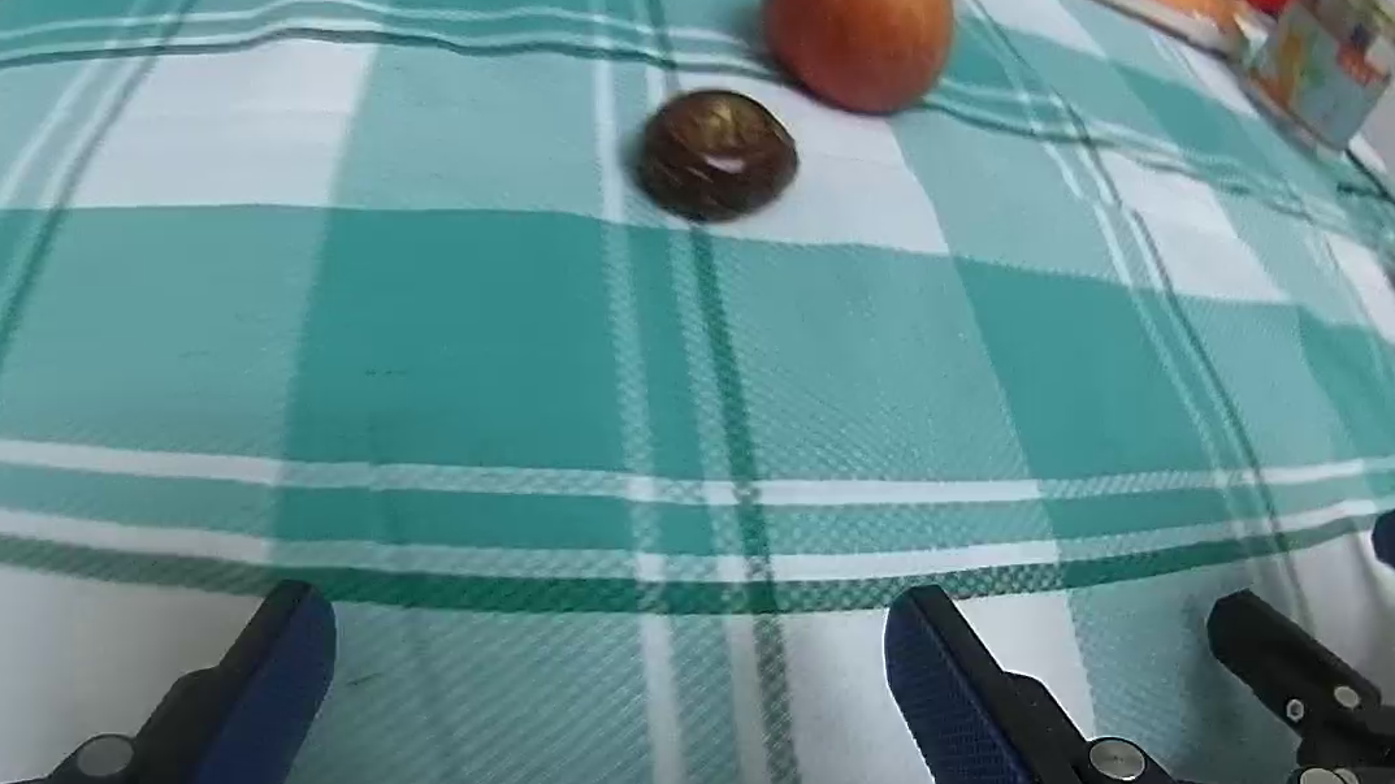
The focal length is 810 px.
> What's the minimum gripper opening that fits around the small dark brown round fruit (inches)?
1.5 inches
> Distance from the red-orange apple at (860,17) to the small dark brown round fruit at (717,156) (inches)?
3.1 inches
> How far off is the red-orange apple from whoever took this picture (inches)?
8.7 inches
